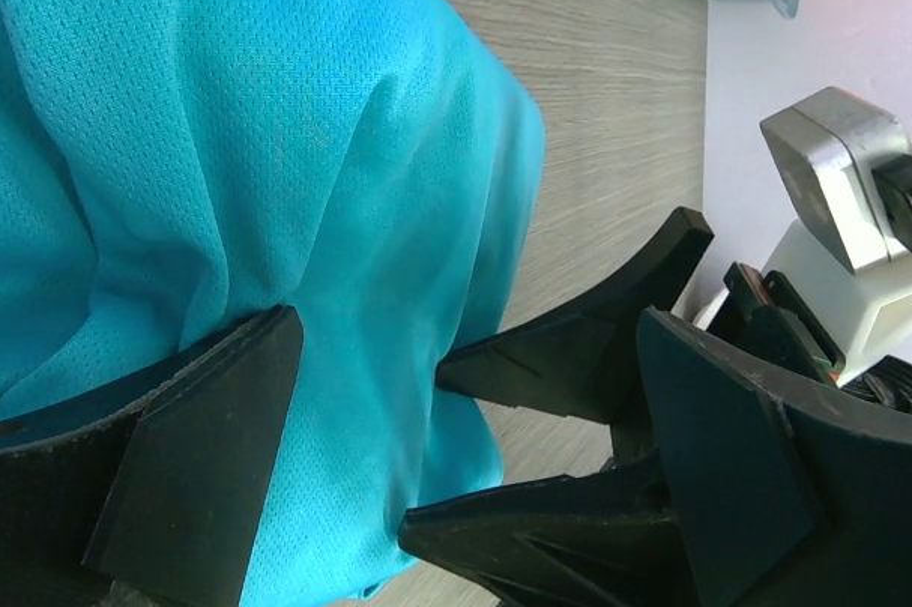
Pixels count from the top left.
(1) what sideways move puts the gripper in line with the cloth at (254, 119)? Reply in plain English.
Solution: Relative to the jaws, the side-to-side position of the cloth at (254, 119) is 4.1 cm to the left.
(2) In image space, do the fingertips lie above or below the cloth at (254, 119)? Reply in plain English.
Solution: In the image, the fingertips are below the cloth at (254, 119).
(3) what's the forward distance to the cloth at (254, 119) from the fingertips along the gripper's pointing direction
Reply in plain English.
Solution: The approach-axis offset between the TCP and the cloth at (254, 119) is 1.2 cm.
